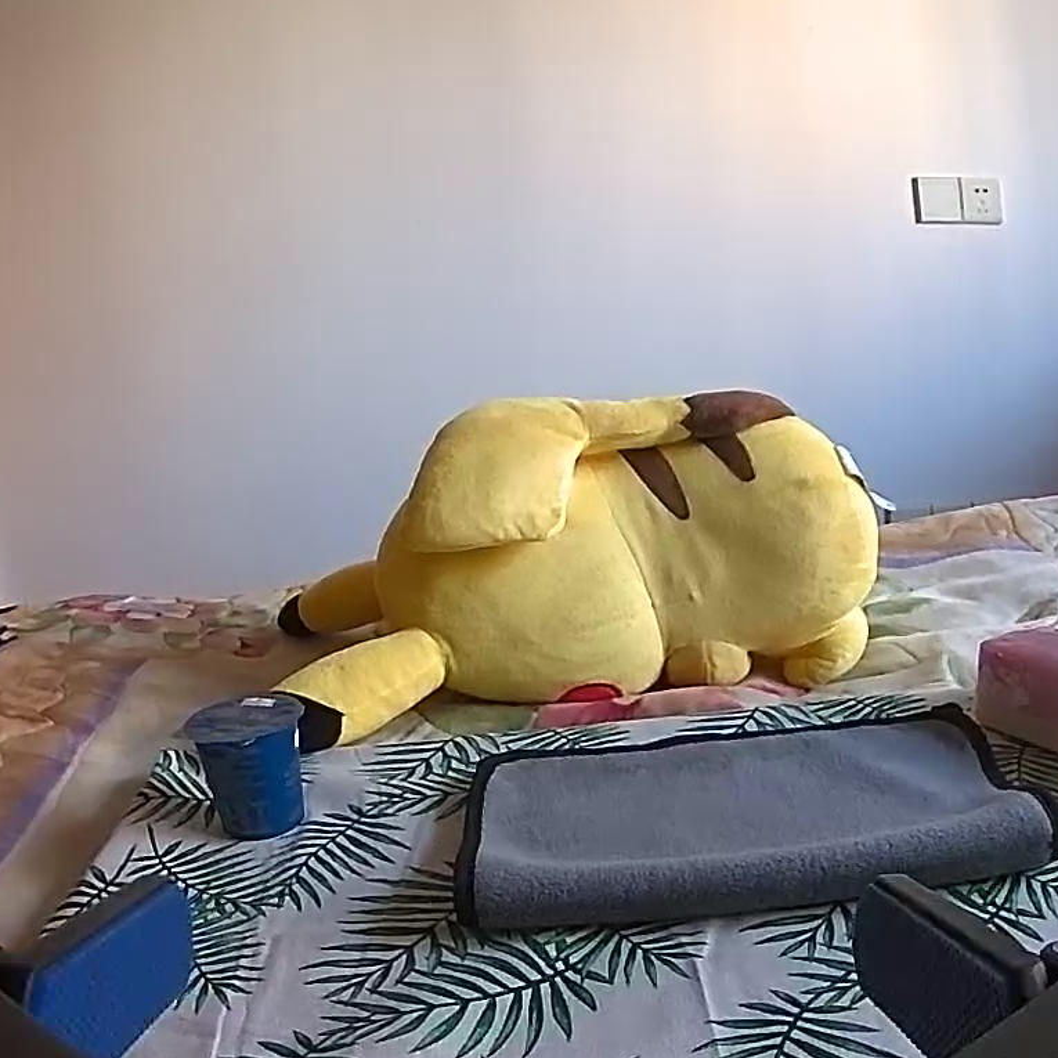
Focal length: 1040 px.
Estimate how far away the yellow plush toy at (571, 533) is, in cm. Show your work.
True span ≈ 20.9 cm
Endpoints: (555, 399), (590, 683)
Span in pixels = √((590 - 555)² + (683 - 399)²) = 286 px
Distance = focal length · true span / span in pixels = 1040 · 20.9 / 286 = 76.0 cm
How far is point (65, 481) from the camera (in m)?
1.750
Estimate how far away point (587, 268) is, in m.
1.627
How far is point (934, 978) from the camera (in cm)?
11.2
